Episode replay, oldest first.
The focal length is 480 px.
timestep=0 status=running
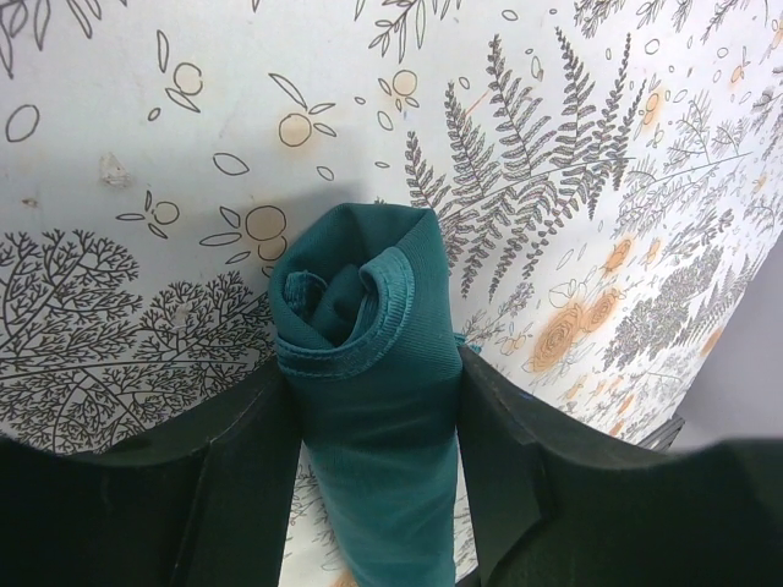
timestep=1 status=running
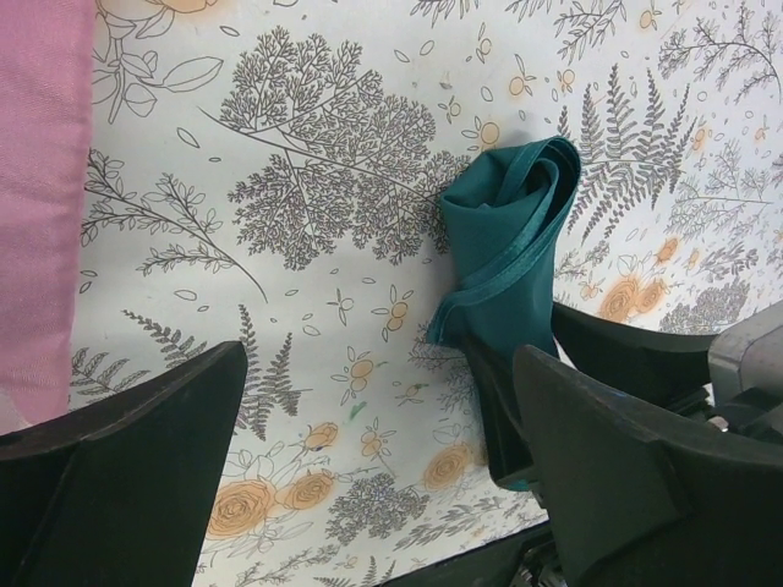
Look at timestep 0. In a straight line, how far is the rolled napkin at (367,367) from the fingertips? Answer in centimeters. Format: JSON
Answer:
{"value_cm": 3.3}
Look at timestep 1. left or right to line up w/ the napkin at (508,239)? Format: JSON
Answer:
{"value": "right"}
